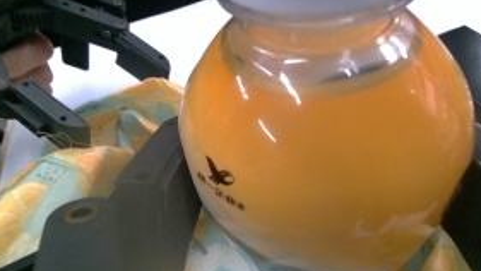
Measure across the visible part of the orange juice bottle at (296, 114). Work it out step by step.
True size ≈ 5.7 cm
Endpoints: (180, 114), (471, 114)
Size in pixels = 471 - 180 = 291 px
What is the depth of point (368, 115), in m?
0.060
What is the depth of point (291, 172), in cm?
6.1
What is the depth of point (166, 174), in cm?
7.5
